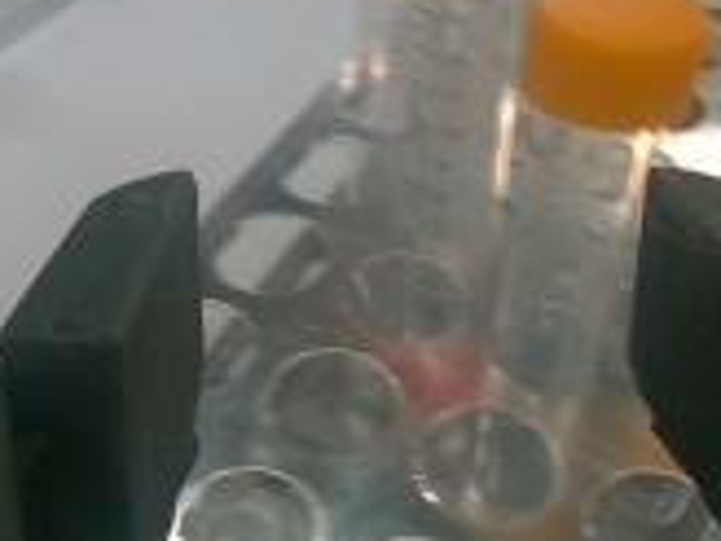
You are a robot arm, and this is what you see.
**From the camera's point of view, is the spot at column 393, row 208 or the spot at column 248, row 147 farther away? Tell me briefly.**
It would be the spot at column 248, row 147.

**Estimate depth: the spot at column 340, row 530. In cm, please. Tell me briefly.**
About 12 cm.

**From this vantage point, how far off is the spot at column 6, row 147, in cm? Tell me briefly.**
29 cm, roughly.

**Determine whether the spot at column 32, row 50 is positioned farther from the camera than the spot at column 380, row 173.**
Yes

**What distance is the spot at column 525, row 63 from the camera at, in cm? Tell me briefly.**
I'd estimate 11 cm.

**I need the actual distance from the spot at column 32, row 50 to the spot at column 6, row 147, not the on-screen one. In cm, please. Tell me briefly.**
Around 6 cm, point to point.

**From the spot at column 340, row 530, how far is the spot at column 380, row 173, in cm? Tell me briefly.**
The distance is about 7 cm.

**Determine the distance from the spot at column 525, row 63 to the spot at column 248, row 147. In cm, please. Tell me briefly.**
About 19 cm, straight-line.

